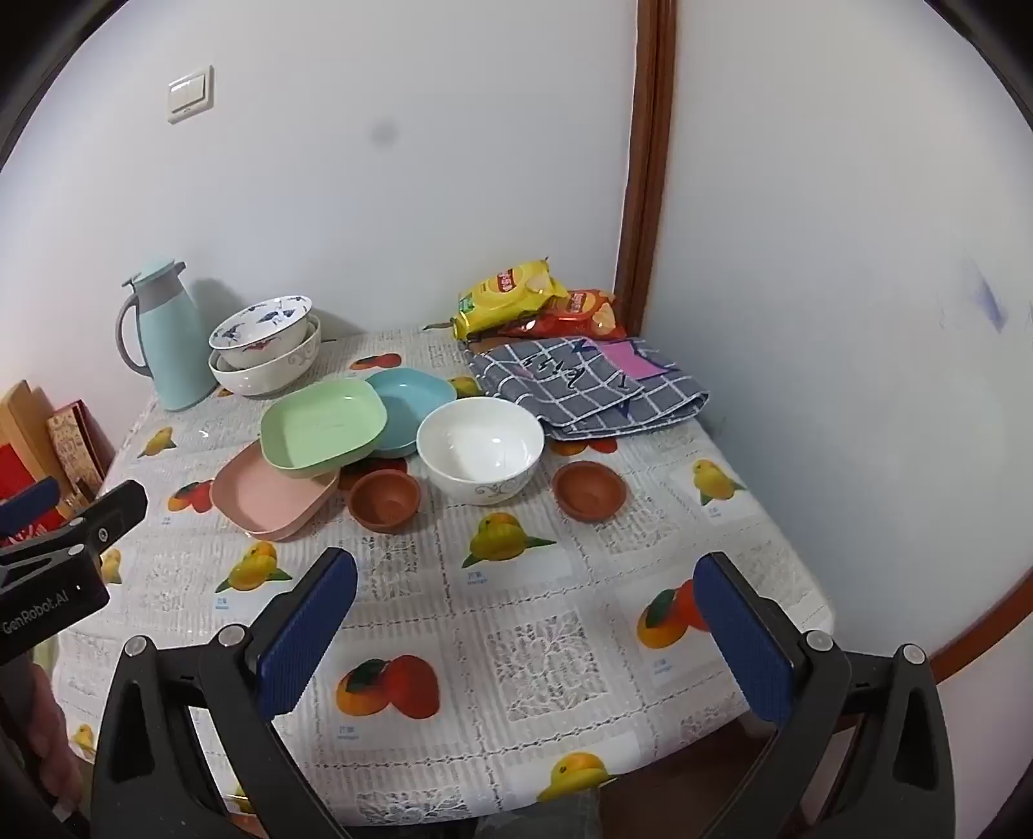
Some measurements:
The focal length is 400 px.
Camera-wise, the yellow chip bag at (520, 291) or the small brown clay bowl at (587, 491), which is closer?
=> the small brown clay bowl
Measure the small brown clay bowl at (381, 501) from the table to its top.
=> approximately 1.0 inches
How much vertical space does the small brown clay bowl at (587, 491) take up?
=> approximately 0.8 inches
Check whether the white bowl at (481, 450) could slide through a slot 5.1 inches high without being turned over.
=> yep
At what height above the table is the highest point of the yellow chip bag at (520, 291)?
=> approximately 4.4 inches
